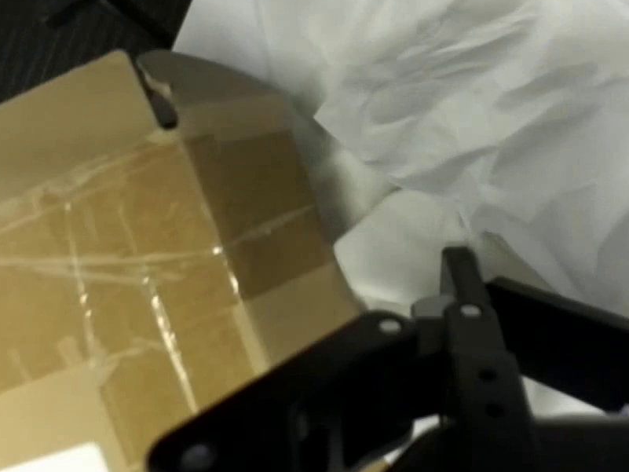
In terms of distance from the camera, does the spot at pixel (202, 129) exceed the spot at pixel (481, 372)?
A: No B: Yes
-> B
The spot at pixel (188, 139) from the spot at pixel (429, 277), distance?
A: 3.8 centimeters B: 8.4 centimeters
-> B
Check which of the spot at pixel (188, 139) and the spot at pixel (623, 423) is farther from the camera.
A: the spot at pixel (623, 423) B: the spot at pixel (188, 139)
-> B
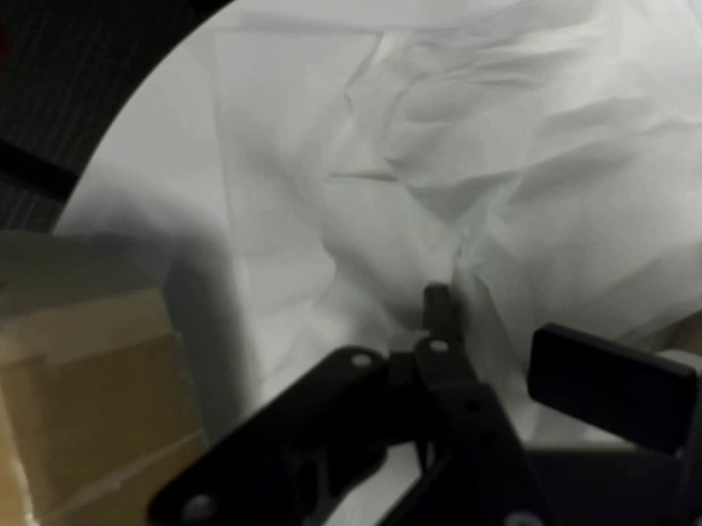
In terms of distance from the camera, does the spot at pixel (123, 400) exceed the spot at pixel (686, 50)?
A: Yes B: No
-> B
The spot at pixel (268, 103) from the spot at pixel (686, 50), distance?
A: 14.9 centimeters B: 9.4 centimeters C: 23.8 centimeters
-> A
